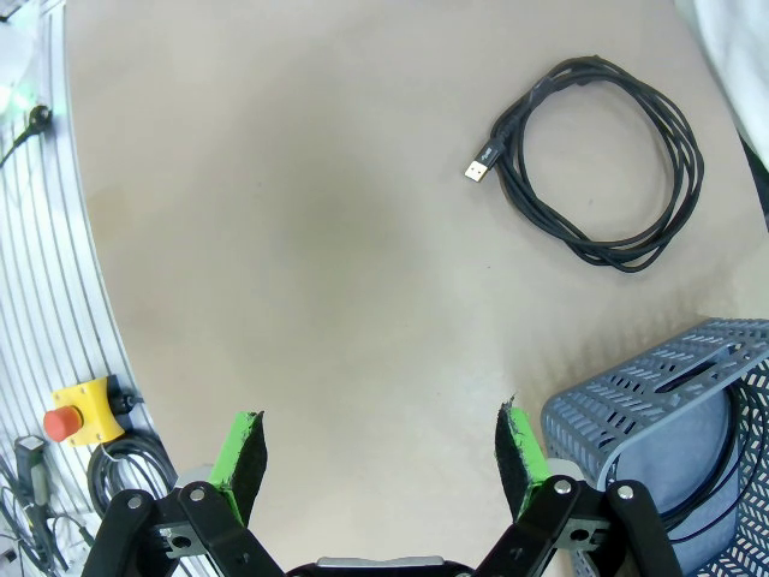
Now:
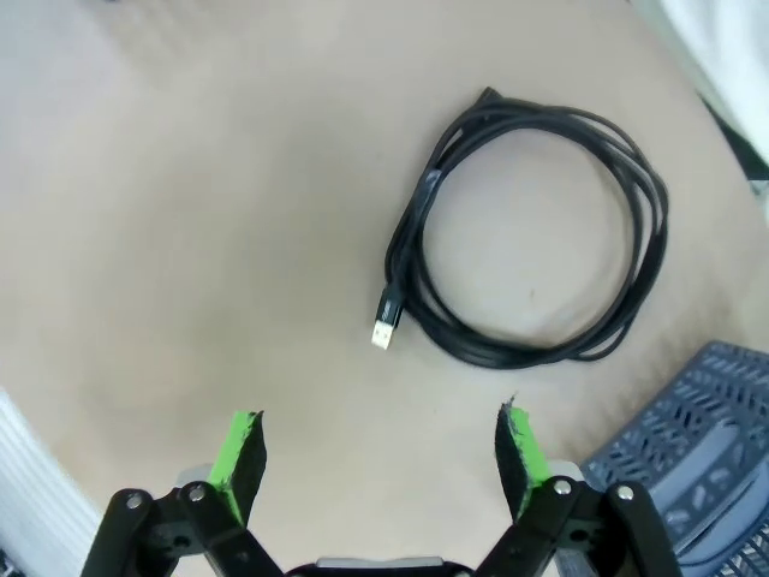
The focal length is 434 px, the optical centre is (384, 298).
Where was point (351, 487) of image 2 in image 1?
[386, 316]
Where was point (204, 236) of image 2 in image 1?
[357, 62]
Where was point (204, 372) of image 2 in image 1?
[303, 161]
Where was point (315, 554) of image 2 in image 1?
[314, 387]
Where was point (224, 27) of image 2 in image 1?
out of view
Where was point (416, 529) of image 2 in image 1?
[427, 388]
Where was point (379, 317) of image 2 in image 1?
[476, 159]
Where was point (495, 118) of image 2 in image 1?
[597, 69]
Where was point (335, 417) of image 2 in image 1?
[403, 239]
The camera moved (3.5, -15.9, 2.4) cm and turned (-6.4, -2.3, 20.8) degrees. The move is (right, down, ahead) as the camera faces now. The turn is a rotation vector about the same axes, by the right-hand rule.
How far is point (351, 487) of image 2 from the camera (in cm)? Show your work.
Same point in image 1: (386, 316)
Lens distortion: too large to triangulate
Depth ≈ 28.7 cm
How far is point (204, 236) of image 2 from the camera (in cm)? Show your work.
Same point in image 1: (357, 62)
Lens distortion: too large to triangulate
Depth ≈ 26.0 cm
